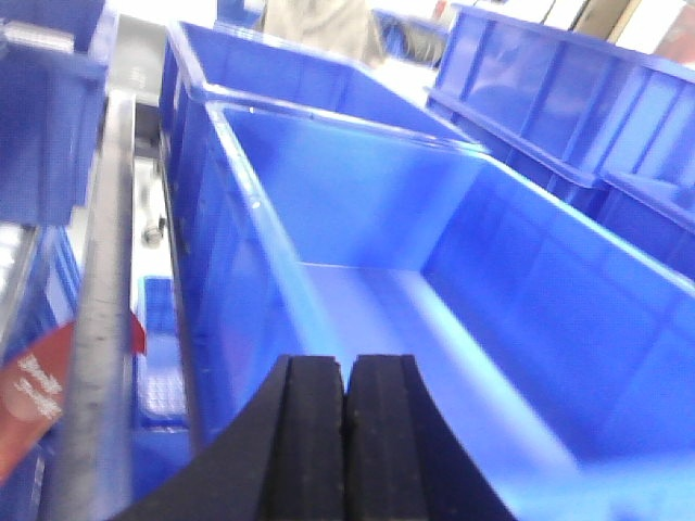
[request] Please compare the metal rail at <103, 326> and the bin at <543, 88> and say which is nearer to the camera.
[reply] the metal rail
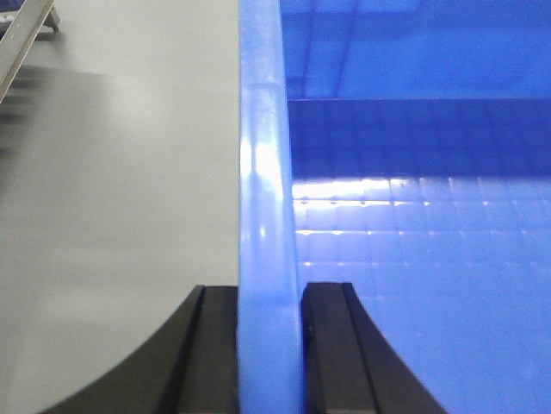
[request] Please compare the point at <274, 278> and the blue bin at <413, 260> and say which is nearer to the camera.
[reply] the point at <274, 278>
